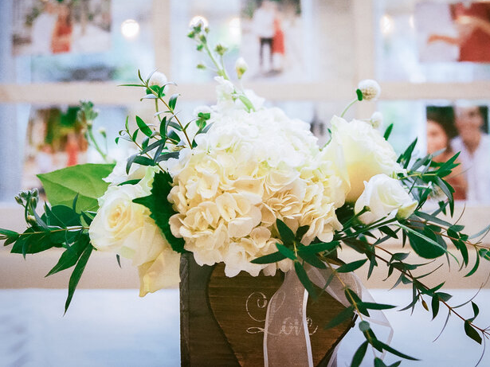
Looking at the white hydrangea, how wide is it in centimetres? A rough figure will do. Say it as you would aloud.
Thirteen centimetres
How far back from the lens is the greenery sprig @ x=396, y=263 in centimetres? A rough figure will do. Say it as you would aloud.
Thirty-nine centimetres
